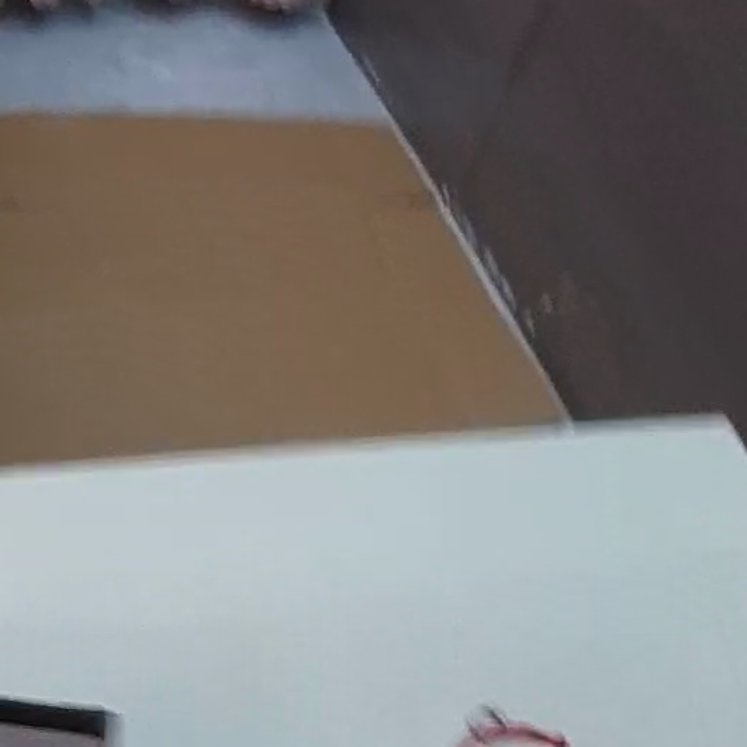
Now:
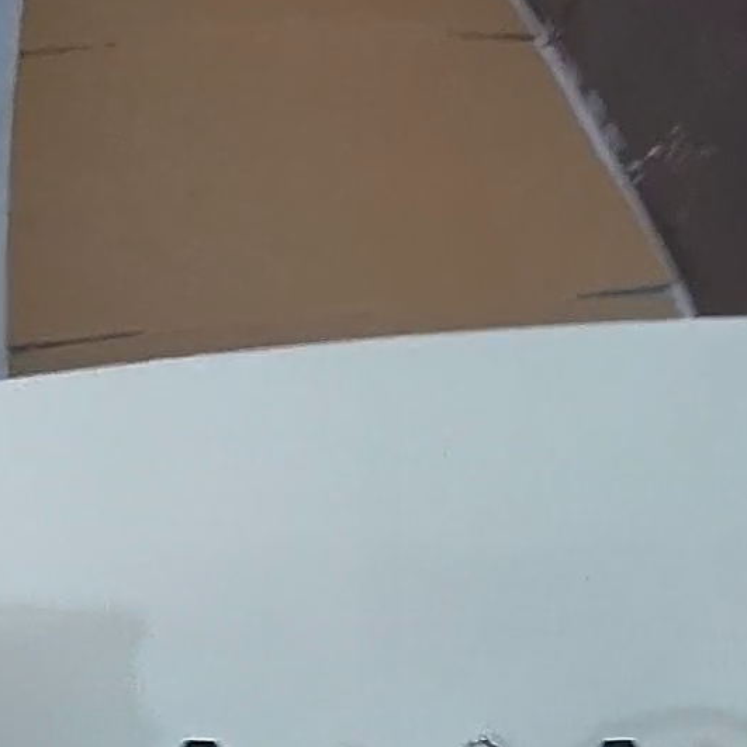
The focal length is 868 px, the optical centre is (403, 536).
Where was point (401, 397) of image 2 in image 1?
[401, 480]
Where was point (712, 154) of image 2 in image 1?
[598, 301]
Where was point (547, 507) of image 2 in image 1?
[508, 553]
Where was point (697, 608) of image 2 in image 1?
[619, 620]
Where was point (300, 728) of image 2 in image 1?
[356, 699]
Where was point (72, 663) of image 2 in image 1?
[189, 656]
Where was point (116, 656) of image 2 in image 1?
[221, 651]
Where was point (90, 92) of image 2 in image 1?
[40, 245]
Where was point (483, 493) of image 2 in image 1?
[464, 544]
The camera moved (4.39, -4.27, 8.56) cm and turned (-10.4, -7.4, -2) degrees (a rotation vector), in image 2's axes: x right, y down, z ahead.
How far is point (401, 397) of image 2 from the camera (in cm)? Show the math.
Same point in image 1: (401, 480)
Lens distortion: small
Corrected for the turn = (401, 480) rotated by (10.4, 7.4, 2) degrees = (520, 319)
Shift in x = 520 - 401 = 119 px
Pixels from centre = 520 - 403 = 117 px
Depth = (focal length * move right - pixels from centre * move ahead) / shift = (868 * 4.39 - 117 * 8.56) / 119 = (3810.52 - 1001.52) / 119 = 2809 / 119 = 23.6 cm
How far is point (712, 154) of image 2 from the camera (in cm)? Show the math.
Same point in image 1: (598, 301)
Lens distortion: too large to triangulate
Depth by eye ≈ 80.6 cm
